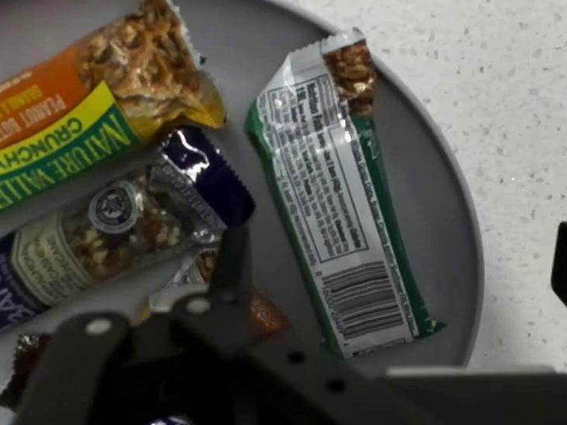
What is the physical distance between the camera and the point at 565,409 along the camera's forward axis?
0.284 ft

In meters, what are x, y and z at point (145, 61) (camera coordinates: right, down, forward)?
(-0.046, -0.050, 0.187)

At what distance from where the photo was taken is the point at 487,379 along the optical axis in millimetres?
93

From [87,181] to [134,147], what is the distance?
0.137ft

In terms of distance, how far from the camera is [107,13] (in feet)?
0.65

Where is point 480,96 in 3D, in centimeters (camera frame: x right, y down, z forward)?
(7.7, -4.5, 21.6)

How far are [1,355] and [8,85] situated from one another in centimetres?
13.2

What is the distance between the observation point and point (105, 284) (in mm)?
245

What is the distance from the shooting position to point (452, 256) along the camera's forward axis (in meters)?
0.23

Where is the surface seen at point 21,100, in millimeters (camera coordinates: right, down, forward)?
(-87, -38, 188)

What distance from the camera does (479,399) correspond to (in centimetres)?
9.0

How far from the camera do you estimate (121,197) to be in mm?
211

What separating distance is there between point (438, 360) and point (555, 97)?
12.1 centimetres

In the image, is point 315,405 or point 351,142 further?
point 351,142

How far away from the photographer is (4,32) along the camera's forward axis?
19.7 cm

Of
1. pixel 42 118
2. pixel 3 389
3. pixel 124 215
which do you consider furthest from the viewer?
pixel 3 389

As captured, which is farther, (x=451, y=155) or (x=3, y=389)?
(x=3, y=389)

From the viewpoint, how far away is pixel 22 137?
0.19 m

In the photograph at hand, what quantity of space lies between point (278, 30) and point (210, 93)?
0.03m

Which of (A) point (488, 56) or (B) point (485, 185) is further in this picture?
(B) point (485, 185)

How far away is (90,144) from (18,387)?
0.363ft

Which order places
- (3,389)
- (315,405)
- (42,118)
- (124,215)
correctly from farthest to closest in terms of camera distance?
(3,389) > (124,215) > (42,118) > (315,405)

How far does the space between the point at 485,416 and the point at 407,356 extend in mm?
171
